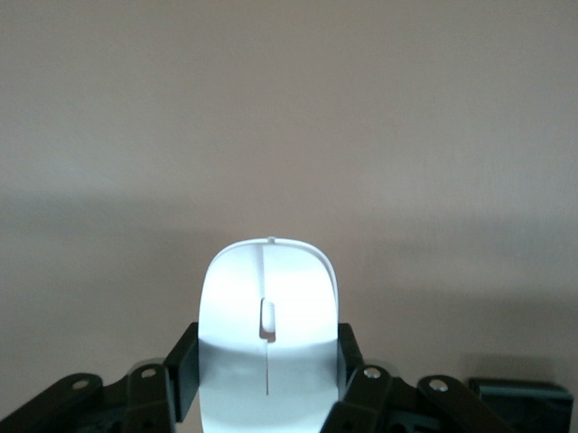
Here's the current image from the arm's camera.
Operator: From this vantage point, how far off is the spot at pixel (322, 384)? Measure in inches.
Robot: 5.2 inches.
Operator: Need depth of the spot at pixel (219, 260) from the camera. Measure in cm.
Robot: 13.3 centimeters.
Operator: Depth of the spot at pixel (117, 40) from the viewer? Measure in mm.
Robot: 256 millimeters.
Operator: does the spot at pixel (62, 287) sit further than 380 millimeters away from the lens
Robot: No.
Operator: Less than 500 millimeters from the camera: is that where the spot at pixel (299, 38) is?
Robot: Yes.
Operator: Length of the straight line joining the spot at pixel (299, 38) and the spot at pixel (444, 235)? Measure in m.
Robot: 0.186 meters.
